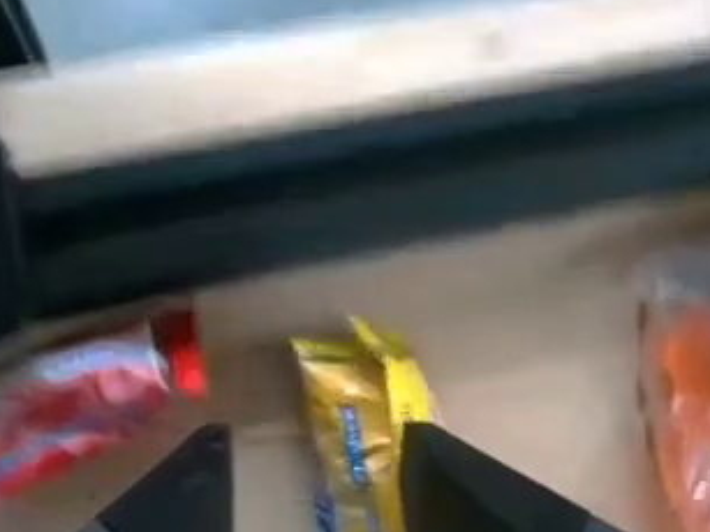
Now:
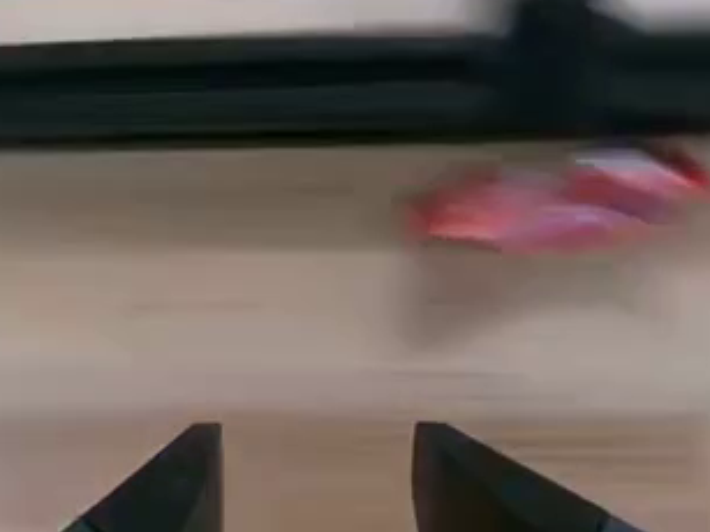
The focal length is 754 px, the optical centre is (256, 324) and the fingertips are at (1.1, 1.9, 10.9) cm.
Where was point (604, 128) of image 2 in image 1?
[53, 314]
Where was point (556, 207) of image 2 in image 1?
[13, 436]
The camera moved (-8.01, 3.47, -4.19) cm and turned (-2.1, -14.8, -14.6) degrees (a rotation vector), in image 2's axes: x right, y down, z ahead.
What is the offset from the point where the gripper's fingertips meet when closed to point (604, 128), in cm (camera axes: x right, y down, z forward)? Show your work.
Match in image 1: (53, 314)
Lens distortion: small
Corrected for the turn = (53, 314) rotated by (2.1, 14.8, 14.6) degrees = (262, 262)
Parallax in x = 262 - 604 = -342 px
Pixels from centre = 262 - 256 = 6 px
Depth = (focal length × move right - pixels from centre × move ahead) / parallax = (754 × (-8.01) - 6 × (-4.19)) / (-342) = (-6039.54 - (-25.14)) / (-342) = -6014.4 / (-342) = 17.6 cm
Right of the camera = (x - centre x) × depth / focal length = (604 - 256) × 17.6 / 754 = 8.1 cm
Down from the camera = (y - centre y) × depth / focal length = (128 - 324) × 17.6 / 754 = -4.6 cm
From the fingertips = (right, down, depth) - fingertips = (8.1, -4.6, 17.6) - (1.1, 1.9, 10.9) = (7.0, -6.5, 6.7) cm
Would the fingertips close on that exact spot? no
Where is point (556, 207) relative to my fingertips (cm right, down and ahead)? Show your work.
Match in image 1: (13, 436)
Lens distortion: small
Corrected for the turn = (13, 436) rotated by (2.1, 14.8, 14.6) degrees = (199, 366)
Parallax in x = 199 - 556 = -357 px
Pixels from centre = 199 - 256 = -57 px
Depth = (focal length × move right - pixels from centre × move ahead) / parallax = (754 × (-8.01) - (-57) × (-4.19)) / (-357) = (-6039.54 - 238.83) / (-357) = -6278.37 / (-357) = 17.6 cm
Right of the camera = (x - centre x) × depth / focal length = (556 - 256) × 17.6 / 754 = 7.0 cm
Down from the camera = (y - centre y) × depth / focal length = (207 - 324) × 17.6 / 754 = -2.7 cm
From the fingertips = (right, down, depth) - fingertips = (7.0, -2.7, 17.6) - (1.1, 1.9, 10.9) = (5.9, -4.6, 6.7) cm
Would the fingertips close on that exact spot? no
